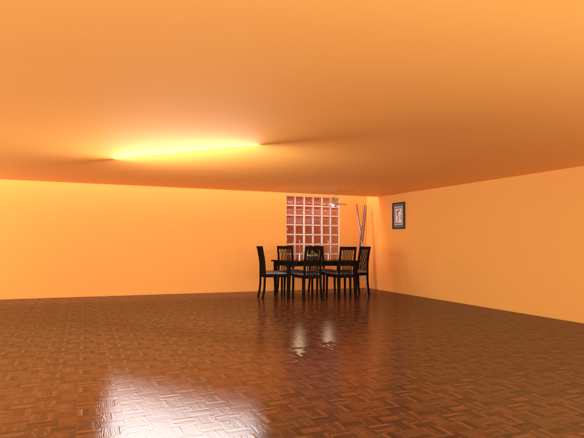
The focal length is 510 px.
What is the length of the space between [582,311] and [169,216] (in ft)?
19.7

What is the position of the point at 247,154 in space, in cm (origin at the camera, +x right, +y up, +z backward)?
(-43, 63, -493)

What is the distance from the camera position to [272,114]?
3393 mm

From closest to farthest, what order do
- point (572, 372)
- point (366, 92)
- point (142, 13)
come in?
point (142, 13) < point (366, 92) < point (572, 372)

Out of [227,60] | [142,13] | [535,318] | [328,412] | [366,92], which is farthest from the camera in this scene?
[535,318]

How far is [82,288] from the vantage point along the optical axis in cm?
780

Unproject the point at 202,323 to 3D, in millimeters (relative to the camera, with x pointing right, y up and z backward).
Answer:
(-949, -1100, -5345)

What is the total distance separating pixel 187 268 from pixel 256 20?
6.84m

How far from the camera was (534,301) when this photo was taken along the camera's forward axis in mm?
6091

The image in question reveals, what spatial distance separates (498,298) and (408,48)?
522 centimetres

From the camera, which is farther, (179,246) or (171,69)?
(179,246)

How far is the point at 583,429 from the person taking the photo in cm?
234

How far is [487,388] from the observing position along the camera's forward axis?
3.00 m

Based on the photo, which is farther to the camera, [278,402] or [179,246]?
[179,246]

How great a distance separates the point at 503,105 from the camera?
10.3 ft

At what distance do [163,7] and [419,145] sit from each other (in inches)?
119

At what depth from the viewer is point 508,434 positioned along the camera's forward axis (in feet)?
7.46

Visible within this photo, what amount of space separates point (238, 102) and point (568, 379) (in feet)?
8.89

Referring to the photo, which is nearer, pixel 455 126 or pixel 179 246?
pixel 455 126

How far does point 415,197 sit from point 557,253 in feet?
9.28

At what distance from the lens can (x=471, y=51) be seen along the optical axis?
88.9 inches

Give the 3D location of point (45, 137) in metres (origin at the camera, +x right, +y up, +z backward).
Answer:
(-2.04, 0.68, -4.19)

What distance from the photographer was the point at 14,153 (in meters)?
4.95
